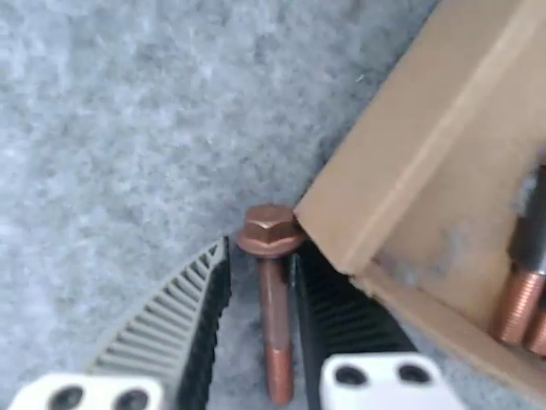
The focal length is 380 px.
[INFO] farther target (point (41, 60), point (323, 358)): Point (41, 60)
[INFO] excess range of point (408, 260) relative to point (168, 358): 0.049 meters
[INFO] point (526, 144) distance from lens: 0.125 meters
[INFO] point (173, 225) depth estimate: 0.117 meters
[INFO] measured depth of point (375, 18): 0.109 meters
